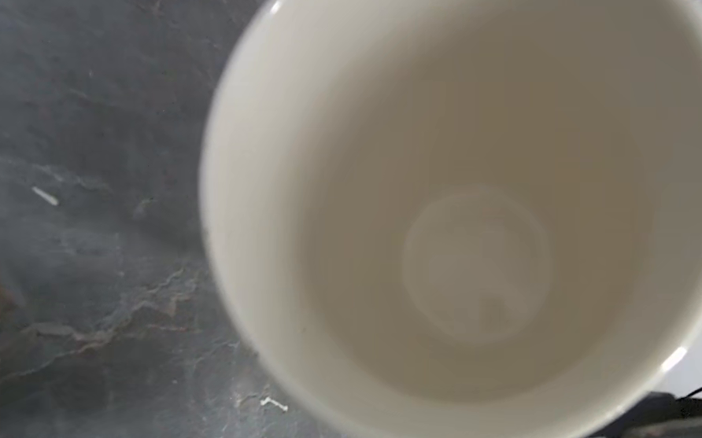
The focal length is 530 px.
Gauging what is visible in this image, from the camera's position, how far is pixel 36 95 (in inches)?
4.63

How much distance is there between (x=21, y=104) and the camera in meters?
0.115

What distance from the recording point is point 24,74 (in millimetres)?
116

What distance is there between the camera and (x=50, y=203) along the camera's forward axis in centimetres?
11.6

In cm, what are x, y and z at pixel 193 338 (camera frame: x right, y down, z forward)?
(-4.2, 3.1, 14.5)

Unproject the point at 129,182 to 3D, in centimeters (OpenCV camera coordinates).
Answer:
(-5.3, -0.8, 13.6)

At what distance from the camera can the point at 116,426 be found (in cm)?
12.0

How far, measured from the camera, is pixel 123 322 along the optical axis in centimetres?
12.7

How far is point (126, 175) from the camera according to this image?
135 mm

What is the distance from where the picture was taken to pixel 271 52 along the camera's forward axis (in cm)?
7.5

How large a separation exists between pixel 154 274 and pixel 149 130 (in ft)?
0.114

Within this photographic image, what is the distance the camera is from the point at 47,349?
11.0 centimetres

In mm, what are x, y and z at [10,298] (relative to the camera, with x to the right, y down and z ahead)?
(-64, 14, 106)
